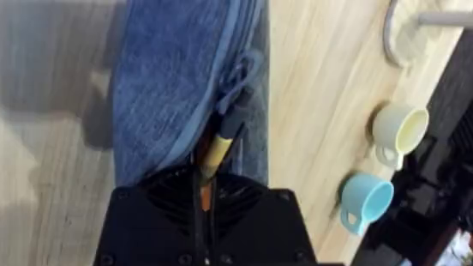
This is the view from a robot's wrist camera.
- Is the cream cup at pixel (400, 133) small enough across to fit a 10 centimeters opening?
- yes
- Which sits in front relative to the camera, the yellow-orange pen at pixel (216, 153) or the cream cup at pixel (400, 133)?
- That's the yellow-orange pen.
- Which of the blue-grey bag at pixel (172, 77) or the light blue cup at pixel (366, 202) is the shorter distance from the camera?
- the blue-grey bag
